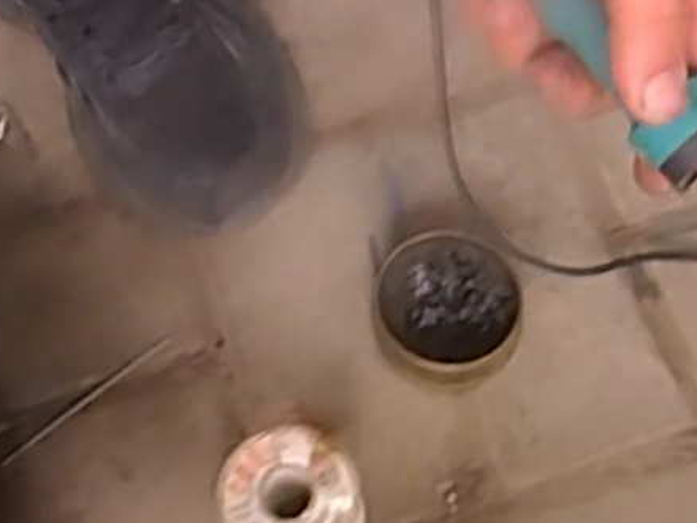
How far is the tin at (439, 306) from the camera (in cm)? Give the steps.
Edges: (447, 229), (447, 384)
Actual span ≈ 7.0 cm
Span in the image = 384 - 229 = 155 px
Focal length ≈ 1000 px
Distance = focal length * actual span / span in the image = 1000 * 7.0 / 155 = 45.2 cm
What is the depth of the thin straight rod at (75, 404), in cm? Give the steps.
Edges: (0, 465), (167, 337)
Actual span ≈ 9.7 cm
Span in the image = sqrt((167 - 0)^2 + (465 - 337)^2) = 210 px
Distance = focal length * actual span / span in the image = 1000 * 9.7 / 210 = 46.2 cm
